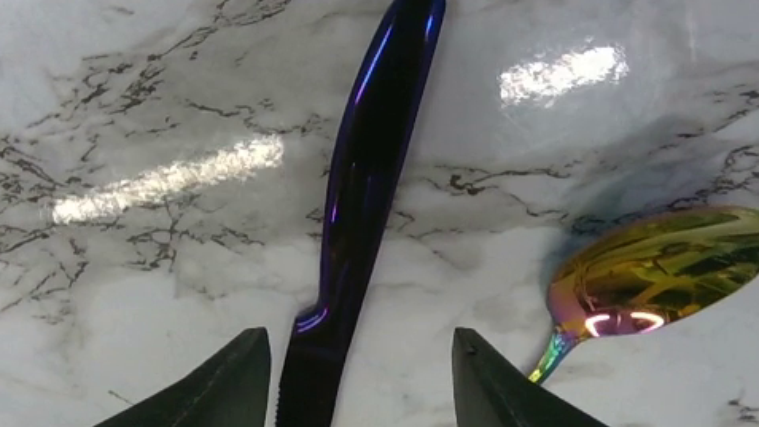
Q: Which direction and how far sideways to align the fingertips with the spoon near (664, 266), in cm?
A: Right by 7.4 cm.
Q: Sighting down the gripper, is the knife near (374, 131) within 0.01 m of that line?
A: No.
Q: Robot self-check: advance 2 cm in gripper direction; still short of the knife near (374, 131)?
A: Yes.
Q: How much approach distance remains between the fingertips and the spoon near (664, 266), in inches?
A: About 0.6 in.
